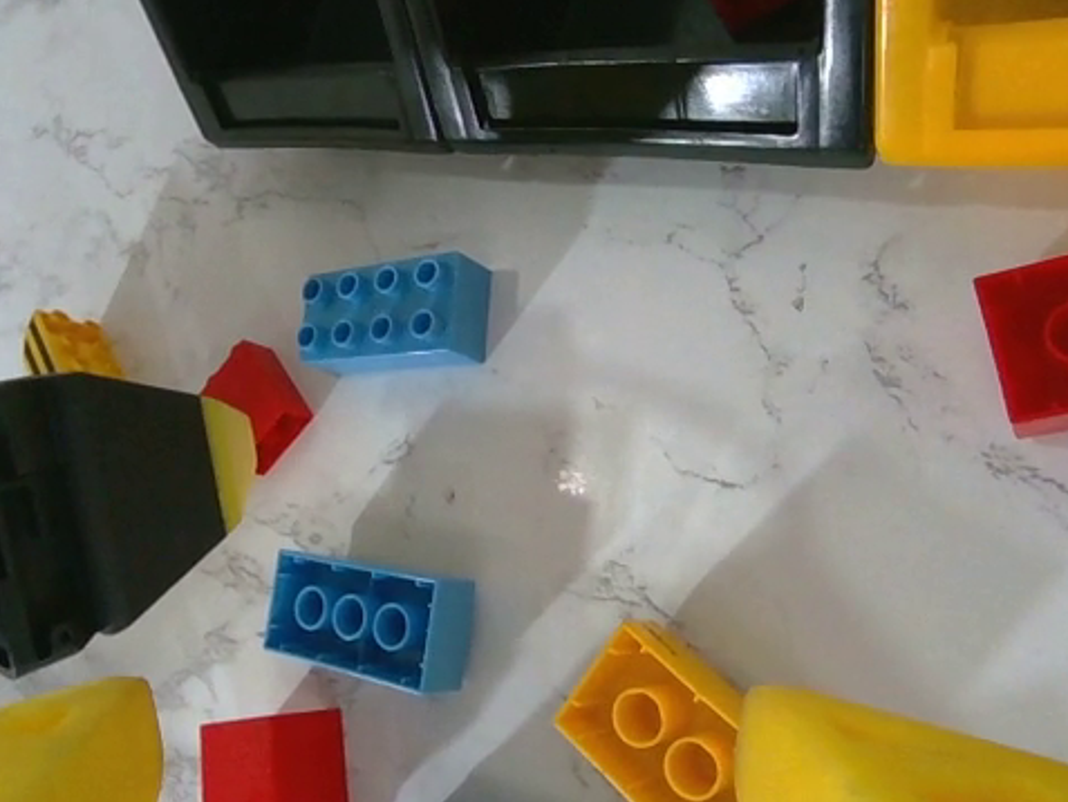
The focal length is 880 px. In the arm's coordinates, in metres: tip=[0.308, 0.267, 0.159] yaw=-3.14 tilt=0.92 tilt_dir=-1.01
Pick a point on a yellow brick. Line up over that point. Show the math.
Yellow brick: at (668, 742)
Going straight down, the gripper lands at: (803, 697)
Offset right in the picture: about -0.027 m
Offset up in the picture: about -0.010 m
Picture right, in the arm's axes = (cos(yaw), sin(yaw)) = (cos(-3.14), sin(-3.14)) = (-1.000, -0.002)
Picture up, in the arm's axes = (-sin(yaw), cos(yaw)) = (0.002, -1.000)
Move = offset right * picture right + offset up * picture up = -0.027 * (-1.000, -0.002) + (-0.010) * (0.002, -1.000) = (0.027, 0.010) m
Target = tip + move = (0.308, 0.267) + (0.027, 0.010) = (0.335, 0.277) m
Length of the move = sqrt(0.027^2 + 0.010^2) = 0.029 m
Lined up to begin with (within 0.02 m)? 0.029 >= 0.02, so no
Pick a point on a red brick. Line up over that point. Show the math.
Red brick: at (276, 785)
Going straight down, the gripper lands at: (803, 697)
Offset right in the picture: about -0.141 m
Offset up in the picture: about -0.027 m
Picture right, in the arm's axes = (cos(yaw), sin(yaw)) = (cos(-3.14), sin(-3.14)) = (-1.000, -0.002)
Picture up, in the arm's axes = (-sin(yaw), cos(yaw)) = (0.002, -1.000)
Move = offset right * picture right + offset up * picture up = -0.141 * (-1.000, -0.002) + (-0.027) * (0.002, -1.000) = (0.141, 0.027) m
Target = tip + move = (0.308, 0.267) + (0.141, 0.027) = (0.449, 0.294) m
Length of the move = sqrt(0.141^2 + 0.027^2) = 0.144 m
Lined up to begin with (within 0.02 m)? 0.144 >= 0.02, so no
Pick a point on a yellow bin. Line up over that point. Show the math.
Yellow bin: at (984, 43)
Going straight down, the gripper lands at: (803, 697)
Offset right in the picture: about 0.060 m
Offset up in the picture: about 0.122 m
Picture right, in the arm's axes = (cos(yaw), sin(yaw)) = (cos(-3.14), sin(-3.14)) = (-1.000, -0.002)
Picture up, in the arm's axes = (-sin(yaw), cos(yaw)) = (0.002, -1.000)
Move = offset right * picture right + offset up * picture up = 0.060 * (-1.000, -0.002) + 0.122 * (0.002, -1.000) = (-0.060, -0.122) m
Target = tip + move = (0.308, 0.267) + (-0.060, -0.122) = (0.248, 0.145) m
Length of the move = sqrt((-0.060)^2 + (-0.122)^2) = 0.136 m
Lined up to begin with (within 0.02 m)? 0.136 >= 0.02, so no
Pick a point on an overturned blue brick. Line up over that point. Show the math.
Overturned blue brick: at (370, 619)
Going straight down, the gripper lands at: (803, 697)
Offset right in the picture: about -0.114 m
Offset up in the picture: about 0.019 m
Picture right, in the arm's axes = (cos(yaw), sin(yaw)) = (cos(-3.14), sin(-3.14)) = (-1.000, -0.002)
Picture up, in the arm's axes = (-sin(yaw), cos(yaw)) = (0.002, -1.000)
Move = offset right * picture right + offset up * picture up = -0.114 * (-1.000, -0.002) + 0.019 * (0.002, -1.000) = (0.114, -0.019) m
Target = tip + move = (0.308, 0.267) + (0.114, -0.019) = (0.422, 0.248) m
Length of the move = sqrt(0.114^2 + (-0.019)^2) = 0.116 m
Lined up to begin with (within 0.02 m)? 0.116 >= 0.02, so no
